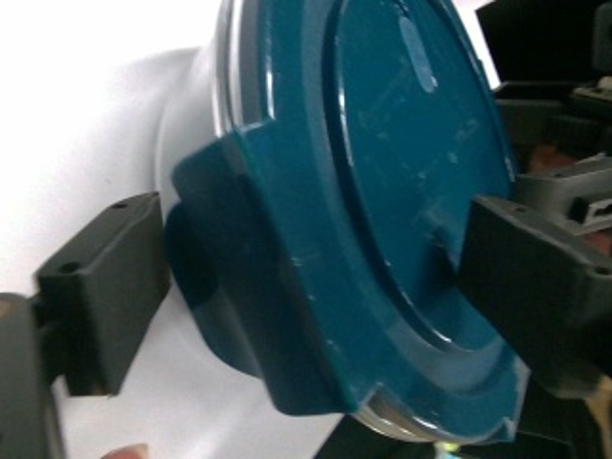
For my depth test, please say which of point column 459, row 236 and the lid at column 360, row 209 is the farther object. point column 459, row 236
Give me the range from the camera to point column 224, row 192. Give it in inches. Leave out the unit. 2.4
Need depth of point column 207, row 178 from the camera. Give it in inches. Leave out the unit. 2.4
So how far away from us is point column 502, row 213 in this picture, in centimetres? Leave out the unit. 8.6
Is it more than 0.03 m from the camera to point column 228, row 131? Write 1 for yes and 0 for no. 1
